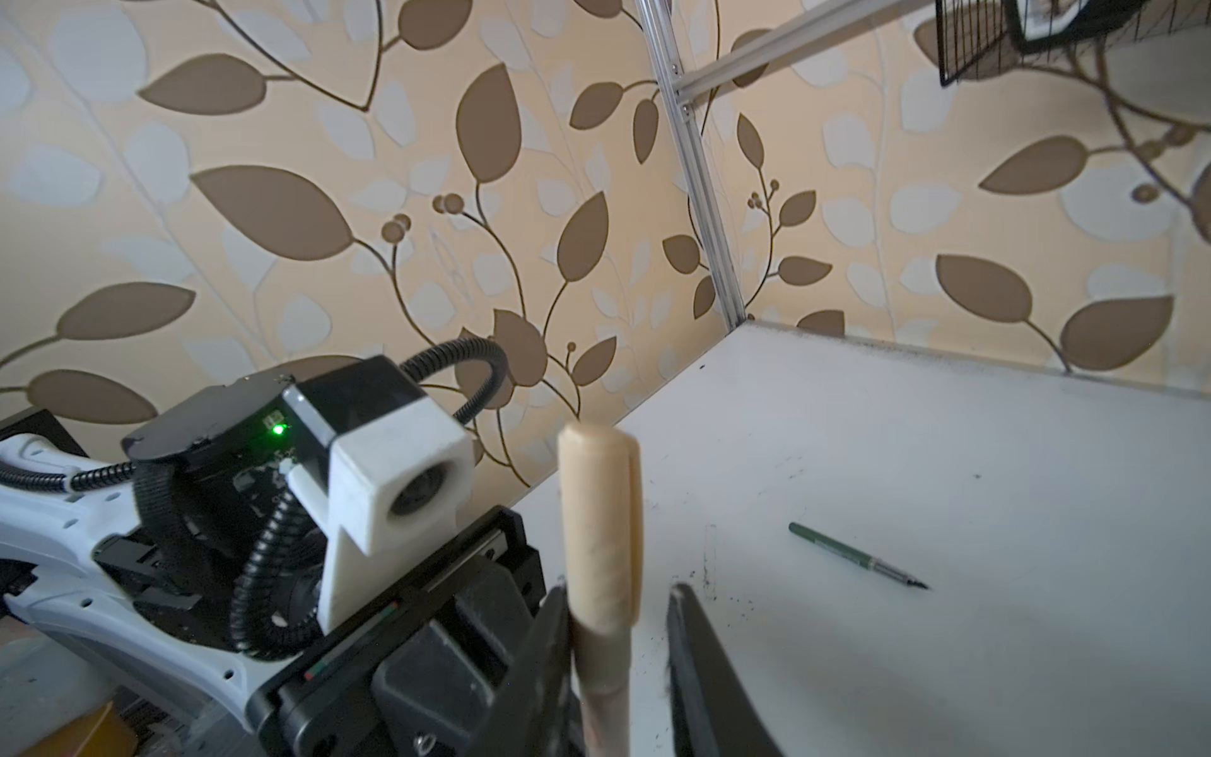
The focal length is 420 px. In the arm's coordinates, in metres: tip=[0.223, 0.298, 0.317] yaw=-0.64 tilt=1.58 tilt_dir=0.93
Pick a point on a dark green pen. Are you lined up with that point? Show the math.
Dark green pen: pixel (842, 550)
Where the gripper would land, going straight down: (615, 609)
Error right in the picture ≈ 0.118 m
Error up in the picture ≈ 0.227 m
Picture right, in the arm's axes = (cos(yaw), sin(yaw)) = (cos(-0.64), sin(-0.64)) = (0.802, -0.597)
Picture up, in the arm's axes = (-sin(yaw), cos(yaw)) = (0.597, 0.802)
Move = error right × picture right + error up × picture up = 0.118 × (0.802, -0.597) + 0.227 × (0.597, 0.802) = (0.230, 0.112) m
Target = tip + move = (0.223, 0.298) + (0.230, 0.112) = (0.453, 0.410) m
Length of the move = √(0.230² + 0.112²) = 0.256 m
Lined up (within 0.02 m)? 0.256 ≥ 0.02, so no
